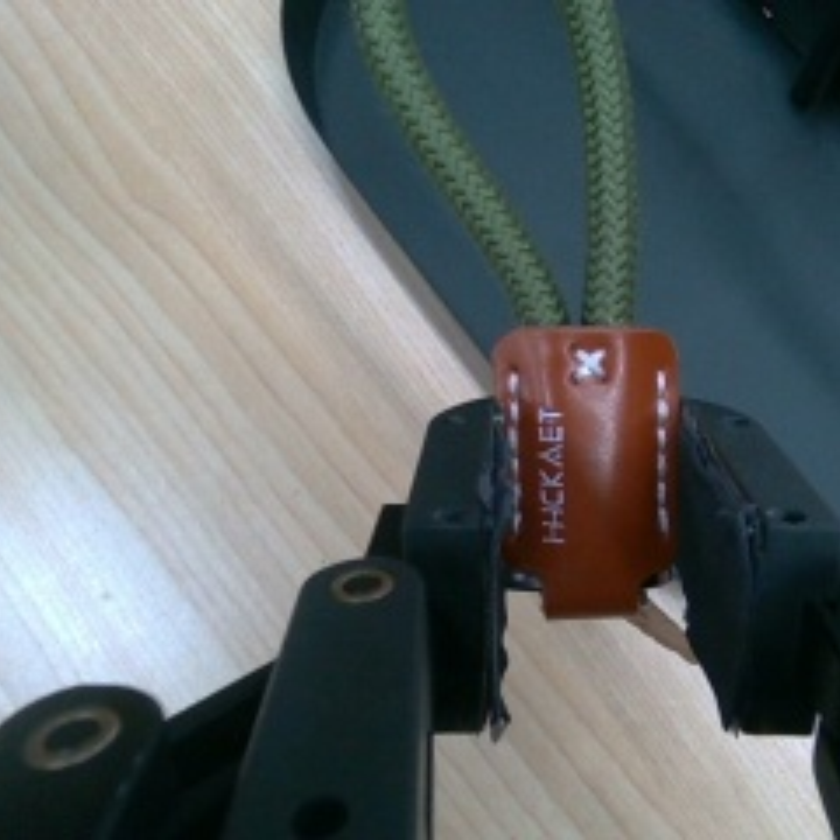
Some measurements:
* **the orange tag est. width:** 19 millimetres
* **the orange tag longest dimension:** 32 millimetres
